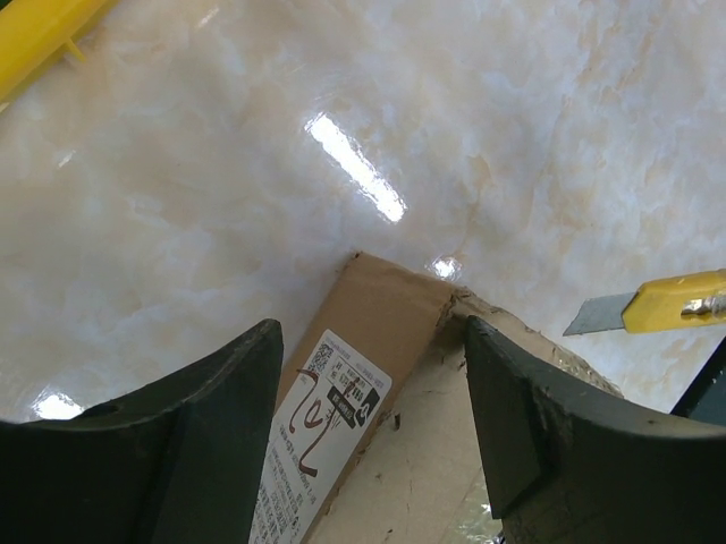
1. If x were measured rightward from the left edge, which of the yellow cutter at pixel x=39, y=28 and the image centre would have the higher x, the object or the centre?
The centre
2. Which way should the camera pan to bring the yellow cutter to the middle of the frame: left or right?
Left
